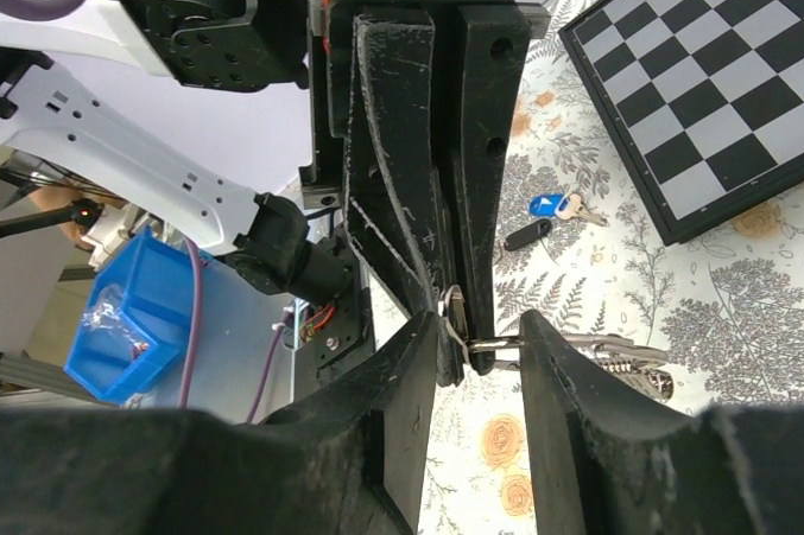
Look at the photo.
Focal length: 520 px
### If the robot picked up the blue key at pixel (546, 203), which horizontal direction would it need to carry it to reach the black-and-white checkerboard at pixel (757, 67)?
right

### Which way in the image, up or down, should the robot move the black-and-white checkerboard at pixel (757, 67) to put it at the blue key at pixel (546, 203)?
down

